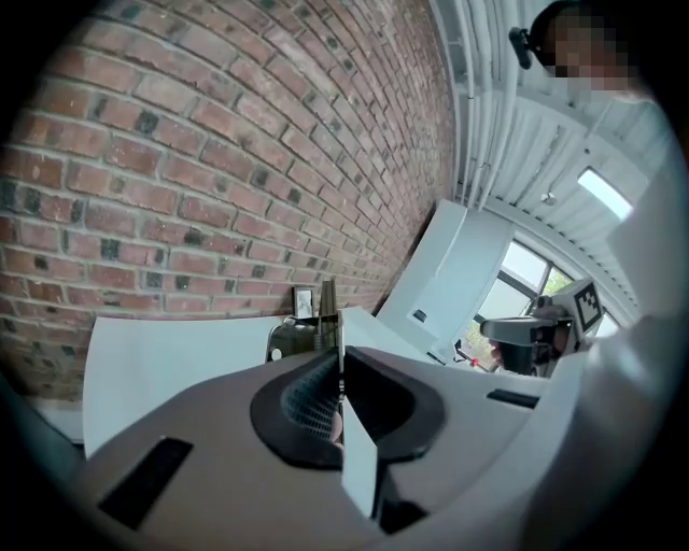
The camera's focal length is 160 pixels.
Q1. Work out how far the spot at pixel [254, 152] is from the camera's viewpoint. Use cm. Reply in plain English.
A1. The spot at pixel [254, 152] lies at roughly 27.2 centimetres from the camera.

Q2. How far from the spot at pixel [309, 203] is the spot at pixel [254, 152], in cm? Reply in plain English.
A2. The distance of the spot at pixel [254, 152] from the spot at pixel [309, 203] is about 20.6 centimetres.

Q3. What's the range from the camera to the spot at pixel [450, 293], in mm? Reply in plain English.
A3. The spot at pixel [450, 293] sits 2176 millimetres from the camera.

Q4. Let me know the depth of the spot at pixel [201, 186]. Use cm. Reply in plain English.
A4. The spot at pixel [201, 186] appears at a camera distance of 23.4 centimetres.

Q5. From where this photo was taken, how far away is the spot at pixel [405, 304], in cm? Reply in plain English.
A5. From the lens, the spot at pixel [405, 304] is about 143.9 centimetres away.

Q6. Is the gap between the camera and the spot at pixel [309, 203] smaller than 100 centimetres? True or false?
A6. True

